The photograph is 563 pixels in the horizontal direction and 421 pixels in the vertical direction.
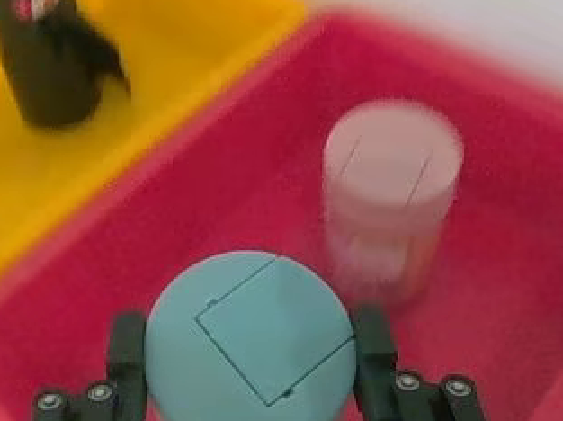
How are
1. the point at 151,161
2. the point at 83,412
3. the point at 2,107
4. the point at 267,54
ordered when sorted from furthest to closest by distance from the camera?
the point at 2,107 → the point at 267,54 → the point at 151,161 → the point at 83,412

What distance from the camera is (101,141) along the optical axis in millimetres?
382

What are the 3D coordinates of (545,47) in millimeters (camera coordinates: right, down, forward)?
(113, -70, 310)

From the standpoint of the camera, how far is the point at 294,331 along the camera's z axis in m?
0.155

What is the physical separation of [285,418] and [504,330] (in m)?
0.186

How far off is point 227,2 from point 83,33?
7.7 cm

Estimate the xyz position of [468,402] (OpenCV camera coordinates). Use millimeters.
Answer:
(37, 38, 145)

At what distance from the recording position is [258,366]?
5.92 inches

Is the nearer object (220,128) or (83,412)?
(83,412)

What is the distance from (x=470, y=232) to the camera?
33.7cm

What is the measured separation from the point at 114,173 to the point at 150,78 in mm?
145

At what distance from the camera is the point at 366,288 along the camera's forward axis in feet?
0.990

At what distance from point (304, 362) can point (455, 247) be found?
0.646 feet

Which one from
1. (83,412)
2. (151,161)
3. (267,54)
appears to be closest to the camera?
(83,412)

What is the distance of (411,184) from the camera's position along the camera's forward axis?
10.07 inches

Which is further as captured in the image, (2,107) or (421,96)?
(2,107)

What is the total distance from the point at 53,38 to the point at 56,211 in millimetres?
113

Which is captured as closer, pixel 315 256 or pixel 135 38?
pixel 315 256

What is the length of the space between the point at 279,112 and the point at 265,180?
3.7 cm

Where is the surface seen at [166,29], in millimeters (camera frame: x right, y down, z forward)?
(-70, -109, 419)

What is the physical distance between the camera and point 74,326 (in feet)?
0.944

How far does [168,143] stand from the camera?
11.37 inches

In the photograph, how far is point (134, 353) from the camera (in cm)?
15.1
